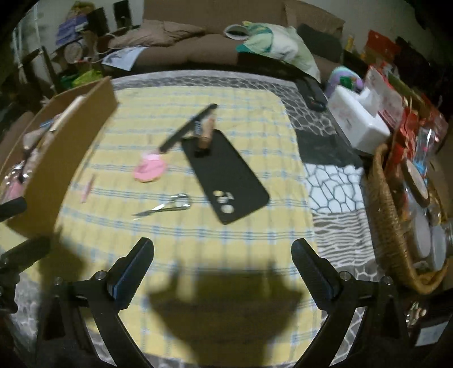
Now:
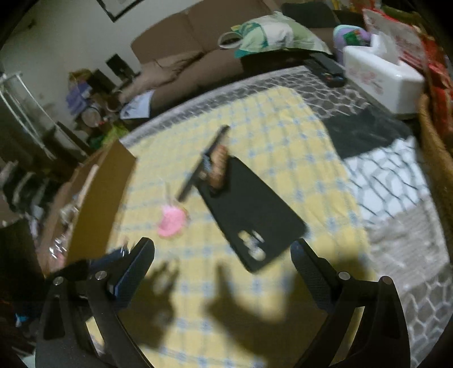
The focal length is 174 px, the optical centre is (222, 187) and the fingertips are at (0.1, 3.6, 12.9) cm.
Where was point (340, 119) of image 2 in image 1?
[309, 134]
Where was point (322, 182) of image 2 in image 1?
[286, 172]
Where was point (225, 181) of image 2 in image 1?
[210, 147]
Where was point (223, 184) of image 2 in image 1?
[208, 148]
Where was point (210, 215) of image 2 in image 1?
[190, 170]
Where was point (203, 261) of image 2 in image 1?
[179, 208]
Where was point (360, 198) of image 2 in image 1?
[311, 192]
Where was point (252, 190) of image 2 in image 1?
[230, 160]
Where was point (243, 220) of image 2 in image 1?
[219, 181]
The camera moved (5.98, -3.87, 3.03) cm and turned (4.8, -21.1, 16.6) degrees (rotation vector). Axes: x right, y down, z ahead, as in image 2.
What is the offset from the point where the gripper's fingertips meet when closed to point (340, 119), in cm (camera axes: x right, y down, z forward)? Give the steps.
Same point in image 1: (309, 134)
Lens distortion: too large to triangulate
Estimated depth ≈ 22.3 cm
Right of the camera ≈ 19.4 cm
Down from the camera ≈ -11.3 cm
From the fingertips = (right, down, depth) − fingertips = (19.4, -11.3, 22.3) − (0.1, 3.6, 12.9) = (19.3, -14.9, 9.4) cm
Between the fingers? no
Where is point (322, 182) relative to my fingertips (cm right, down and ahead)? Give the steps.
Same point in image 1: (286, 172)
Lens distortion: too large to triangulate
Estimated depth ≈ 18.1 cm
Right of the camera ≈ 11.8 cm
Down from the camera ≈ -0.6 cm
From the fingertips = (right, down, depth) − fingertips = (11.8, -0.6, 18.1) − (0.1, 3.6, 12.9) = (11.7, -4.2, 5.2) cm
Between the fingers? no
